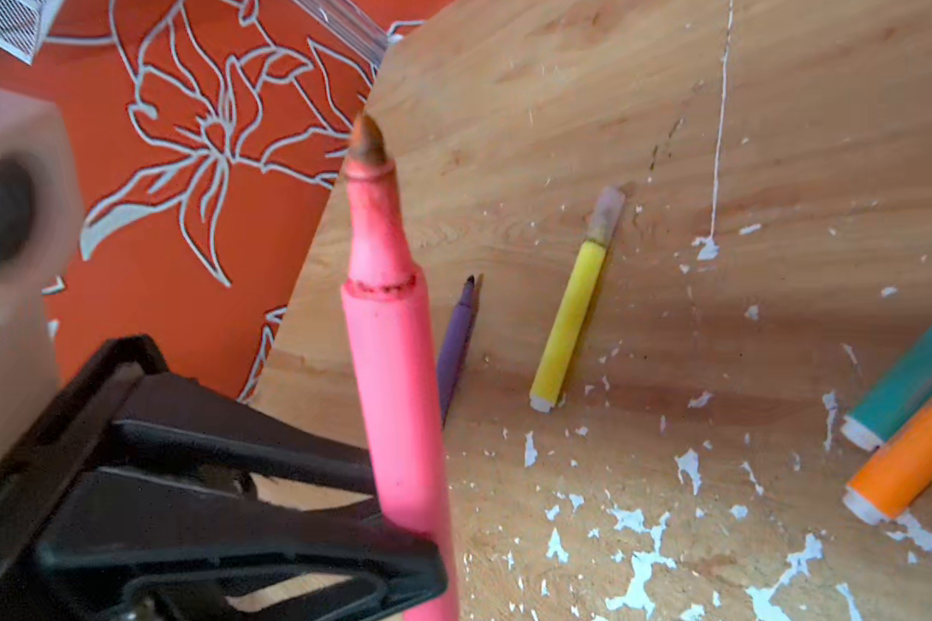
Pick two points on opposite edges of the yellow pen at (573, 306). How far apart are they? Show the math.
Actual size ≈ 13.7 cm
Edge pixels: (538, 411), (613, 187)
Apparent size = √((613 - 538)² + (411 - 187)²) = 236 px
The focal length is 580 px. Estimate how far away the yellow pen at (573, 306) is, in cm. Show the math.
Depth = focal length · actual size / apparent size = 580 · 13.7 / 236 = 33.7 cm
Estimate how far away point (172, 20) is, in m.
0.720
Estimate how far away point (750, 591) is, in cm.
22.3
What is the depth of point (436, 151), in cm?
58.8
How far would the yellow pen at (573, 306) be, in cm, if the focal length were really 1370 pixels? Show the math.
Depth = focal length · actual size / apparent size = 1370 · 13.7 / 236 = 79.5 cm
